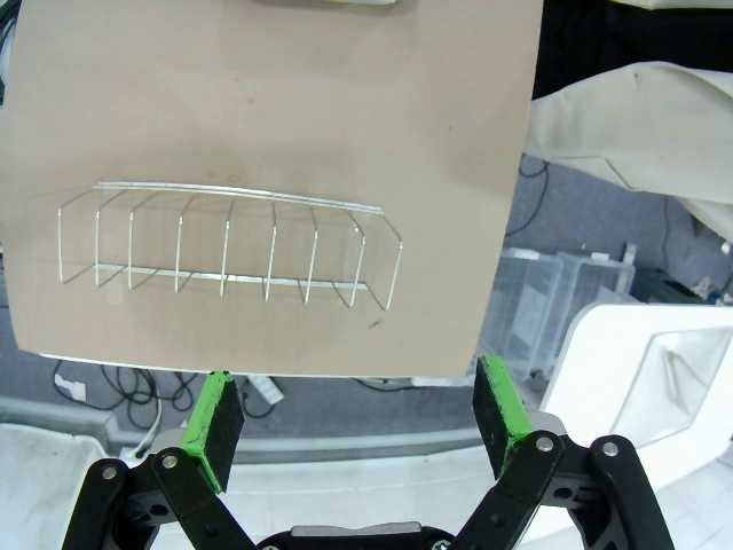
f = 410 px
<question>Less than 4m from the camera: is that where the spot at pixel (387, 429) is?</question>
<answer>Yes</answer>
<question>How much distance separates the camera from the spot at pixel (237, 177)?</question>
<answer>0.388m</answer>
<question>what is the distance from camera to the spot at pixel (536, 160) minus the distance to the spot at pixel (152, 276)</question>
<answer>0.984m</answer>
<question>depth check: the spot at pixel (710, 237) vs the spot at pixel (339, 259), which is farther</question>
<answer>The spot at pixel (710, 237)</answer>
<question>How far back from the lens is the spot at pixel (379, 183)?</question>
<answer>0.424m</answer>
